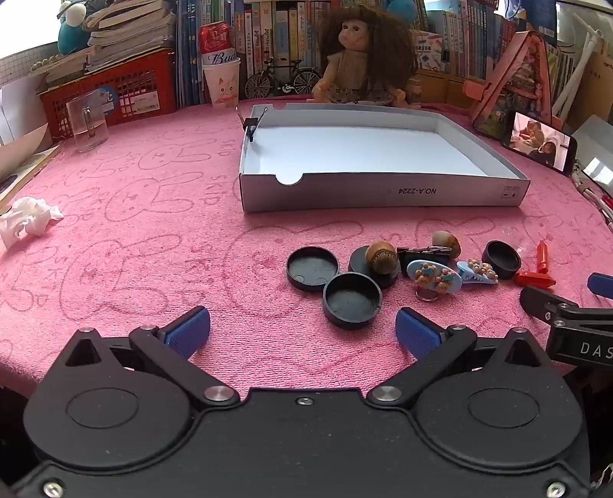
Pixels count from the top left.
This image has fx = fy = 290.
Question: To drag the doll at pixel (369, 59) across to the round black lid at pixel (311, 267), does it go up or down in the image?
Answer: down

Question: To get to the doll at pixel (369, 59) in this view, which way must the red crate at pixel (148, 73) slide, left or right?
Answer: right

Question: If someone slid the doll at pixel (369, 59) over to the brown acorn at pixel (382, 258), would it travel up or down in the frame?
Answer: down

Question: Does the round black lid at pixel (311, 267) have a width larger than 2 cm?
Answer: yes

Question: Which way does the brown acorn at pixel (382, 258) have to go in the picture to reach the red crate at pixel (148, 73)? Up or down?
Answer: up

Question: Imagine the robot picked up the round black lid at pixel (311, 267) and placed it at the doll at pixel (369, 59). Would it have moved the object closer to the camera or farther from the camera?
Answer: farther

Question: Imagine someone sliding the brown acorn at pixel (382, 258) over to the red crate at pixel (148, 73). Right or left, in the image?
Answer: left

